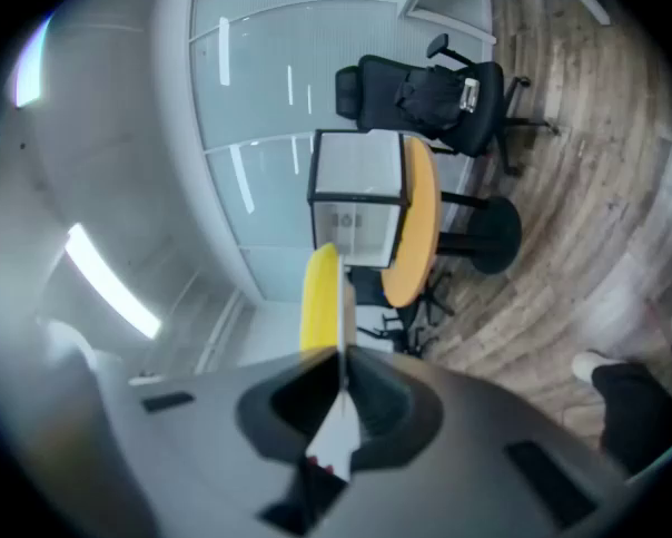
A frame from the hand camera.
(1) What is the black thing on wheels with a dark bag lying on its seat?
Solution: An office chair
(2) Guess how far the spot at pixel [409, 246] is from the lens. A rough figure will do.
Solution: 69 cm.
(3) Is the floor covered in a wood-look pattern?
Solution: Yes, it is.
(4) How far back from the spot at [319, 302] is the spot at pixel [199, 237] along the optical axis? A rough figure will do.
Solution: 168 cm.
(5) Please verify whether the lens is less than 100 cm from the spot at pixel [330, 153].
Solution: Yes.
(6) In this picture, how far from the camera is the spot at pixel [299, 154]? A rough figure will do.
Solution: 113 cm.
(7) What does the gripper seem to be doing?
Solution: It seems to be handling something yellow and white near a clear-sided box on a round table.
